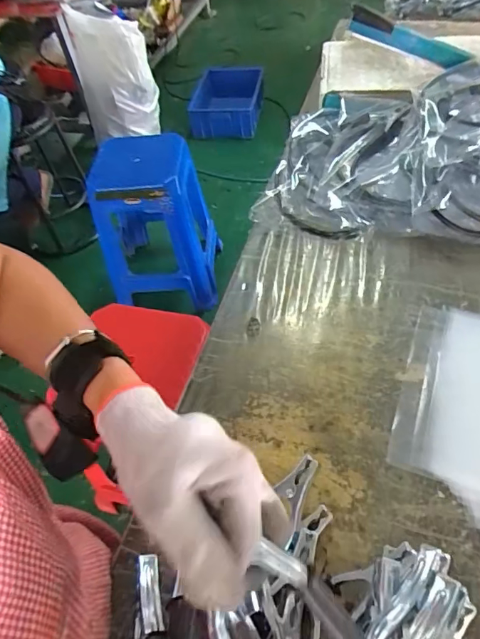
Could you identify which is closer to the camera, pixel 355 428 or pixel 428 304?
pixel 355 428

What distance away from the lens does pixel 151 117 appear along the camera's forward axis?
71.87 inches

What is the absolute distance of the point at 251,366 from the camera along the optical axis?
639mm

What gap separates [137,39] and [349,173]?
1164mm

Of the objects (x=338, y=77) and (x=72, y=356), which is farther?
(x=338, y=77)

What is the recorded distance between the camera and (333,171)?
0.827 meters

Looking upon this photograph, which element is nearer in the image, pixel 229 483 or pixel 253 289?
pixel 229 483

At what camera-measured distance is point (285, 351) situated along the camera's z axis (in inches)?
25.82

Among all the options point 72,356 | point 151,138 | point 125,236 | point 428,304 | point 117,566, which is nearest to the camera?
point 72,356

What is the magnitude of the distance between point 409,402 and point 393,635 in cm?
28.6

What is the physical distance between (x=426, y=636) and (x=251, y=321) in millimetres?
446

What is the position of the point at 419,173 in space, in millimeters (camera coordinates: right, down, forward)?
(317, -258, 779)

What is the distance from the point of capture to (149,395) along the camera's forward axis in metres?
0.292

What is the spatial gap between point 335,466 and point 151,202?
102.4 centimetres

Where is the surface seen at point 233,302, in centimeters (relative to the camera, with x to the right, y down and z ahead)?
(-1.1, -2.8, 71.8)

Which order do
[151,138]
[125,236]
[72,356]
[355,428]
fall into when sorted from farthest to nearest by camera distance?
1. [125,236]
2. [151,138]
3. [355,428]
4. [72,356]

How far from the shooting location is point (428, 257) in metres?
0.746

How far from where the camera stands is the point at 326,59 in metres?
1.078

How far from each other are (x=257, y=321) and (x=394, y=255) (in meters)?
0.265

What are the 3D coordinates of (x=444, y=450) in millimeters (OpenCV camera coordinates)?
(252, 162, 544)

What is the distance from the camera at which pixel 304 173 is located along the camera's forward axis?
84.9 centimetres

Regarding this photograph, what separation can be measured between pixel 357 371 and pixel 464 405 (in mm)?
141

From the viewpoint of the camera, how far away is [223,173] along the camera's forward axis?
214.1 cm
